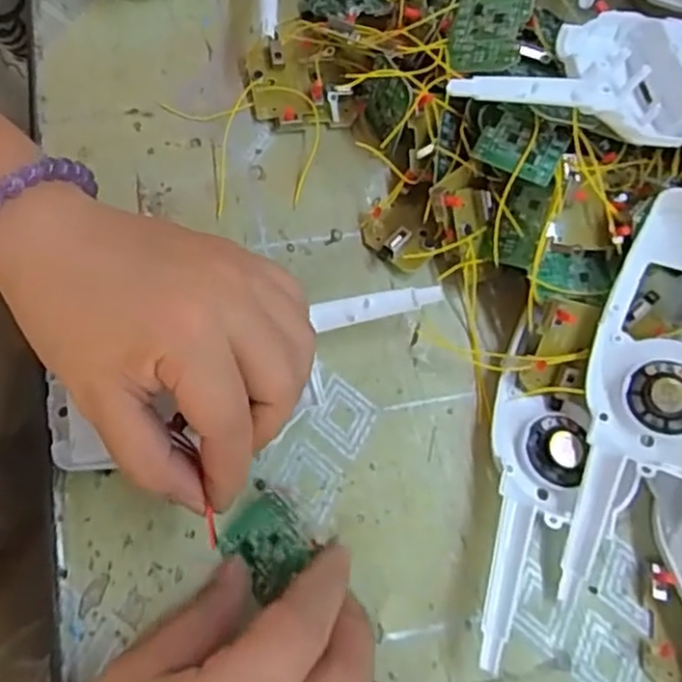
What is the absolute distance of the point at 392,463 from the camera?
302mm

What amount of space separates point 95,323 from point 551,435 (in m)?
0.19

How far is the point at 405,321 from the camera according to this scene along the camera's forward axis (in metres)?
0.32

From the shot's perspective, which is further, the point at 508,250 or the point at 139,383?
the point at 508,250

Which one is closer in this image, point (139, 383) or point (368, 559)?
point (139, 383)

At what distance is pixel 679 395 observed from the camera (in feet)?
0.95

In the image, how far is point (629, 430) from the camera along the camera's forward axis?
0.982 ft

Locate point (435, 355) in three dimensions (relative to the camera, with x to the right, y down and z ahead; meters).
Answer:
(0.040, 0.004, 0.318)

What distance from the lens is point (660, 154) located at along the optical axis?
0.33 metres

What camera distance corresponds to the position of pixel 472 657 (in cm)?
28.7

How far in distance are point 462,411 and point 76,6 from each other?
0.952 ft

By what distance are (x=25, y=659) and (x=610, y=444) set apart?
11.27 inches

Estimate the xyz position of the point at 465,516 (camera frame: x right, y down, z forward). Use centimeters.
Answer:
(4.9, 6.9, 30.3)

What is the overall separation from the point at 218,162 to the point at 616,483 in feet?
0.73

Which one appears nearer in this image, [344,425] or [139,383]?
[139,383]

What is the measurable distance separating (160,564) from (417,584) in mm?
101

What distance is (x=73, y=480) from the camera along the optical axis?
0.28 metres

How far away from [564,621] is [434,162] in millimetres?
195

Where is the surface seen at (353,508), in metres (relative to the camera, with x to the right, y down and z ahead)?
(0.003, 0.065, 0.294)

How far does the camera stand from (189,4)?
354mm

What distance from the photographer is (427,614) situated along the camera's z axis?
28.9 cm
